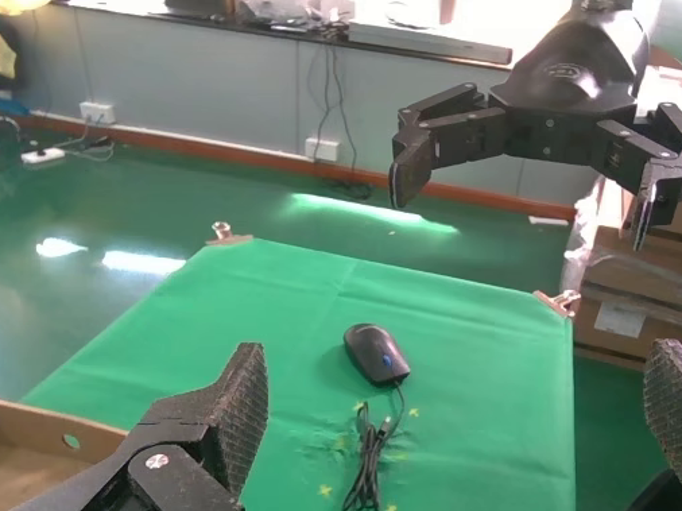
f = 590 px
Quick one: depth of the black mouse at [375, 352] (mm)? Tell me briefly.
I'd say 728 millimetres.
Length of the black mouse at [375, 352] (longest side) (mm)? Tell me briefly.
Estimated 96 millimetres.
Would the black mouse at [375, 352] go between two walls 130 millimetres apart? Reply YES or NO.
YES
